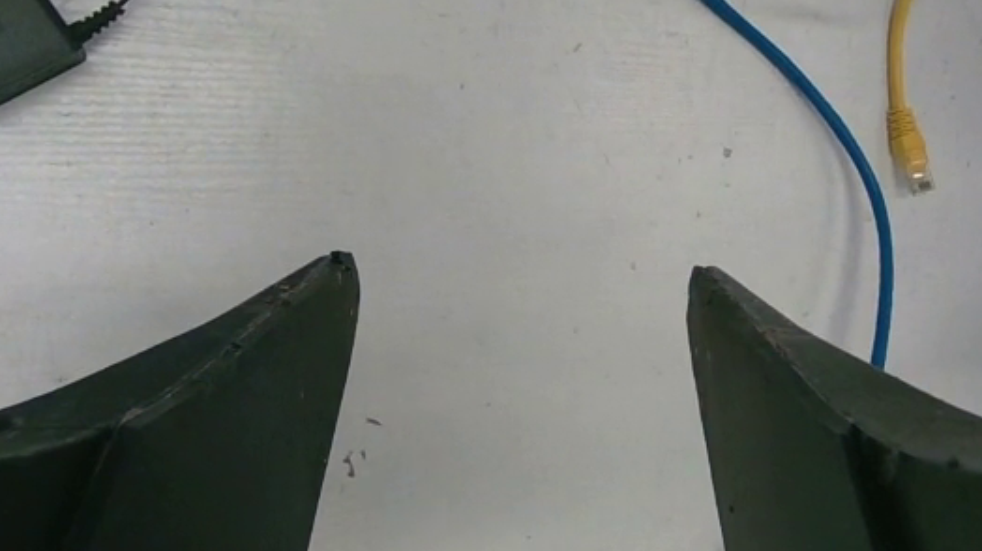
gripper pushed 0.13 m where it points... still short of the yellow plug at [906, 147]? Yes
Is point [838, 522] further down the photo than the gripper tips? Yes
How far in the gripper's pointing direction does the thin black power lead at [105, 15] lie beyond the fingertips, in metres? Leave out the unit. 0.109
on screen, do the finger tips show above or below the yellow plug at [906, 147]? Below
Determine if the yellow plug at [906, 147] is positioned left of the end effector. No
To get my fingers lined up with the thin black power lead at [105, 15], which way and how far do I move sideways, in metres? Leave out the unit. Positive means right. -0.128
